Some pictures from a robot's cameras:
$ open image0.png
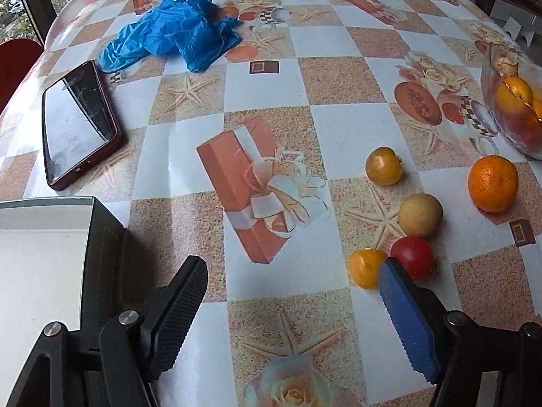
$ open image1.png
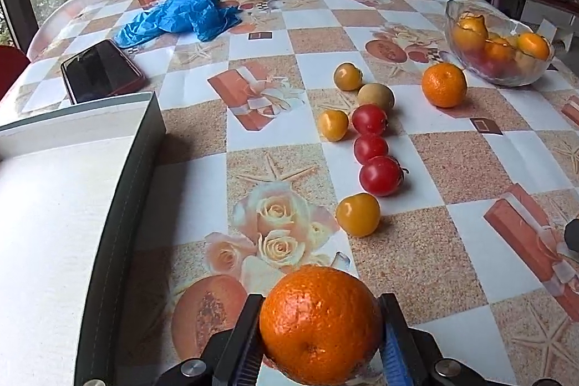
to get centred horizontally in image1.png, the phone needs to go right.
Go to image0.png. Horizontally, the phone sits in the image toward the left.
